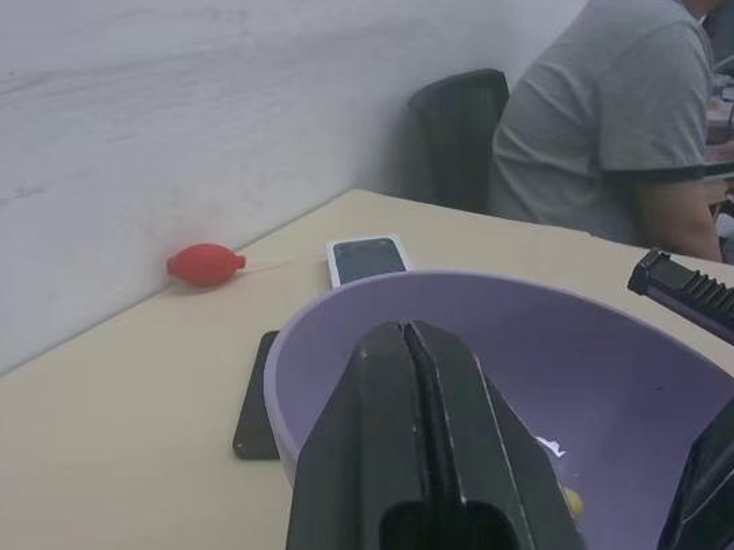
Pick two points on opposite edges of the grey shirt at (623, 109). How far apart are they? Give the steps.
Real span ≈ 29.7 cm
Edge pixels: (515, 86), (705, 127)
Apparent span = sqrt((705 - 515)^2 + (127 - 86)^2) = 194 px
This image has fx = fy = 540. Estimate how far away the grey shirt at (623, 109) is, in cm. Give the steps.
Distance from the camera = focal length * real span / apparent span = 540 * 29.7 / 194 = 82.7 cm
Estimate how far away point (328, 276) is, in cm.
61.8
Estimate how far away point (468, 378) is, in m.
0.073
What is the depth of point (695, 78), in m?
0.749
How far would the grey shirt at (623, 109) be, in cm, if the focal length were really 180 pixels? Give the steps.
Distance from the camera = focal length * real span / apparent span = 180 * 29.7 / 194 = 27.6 cm
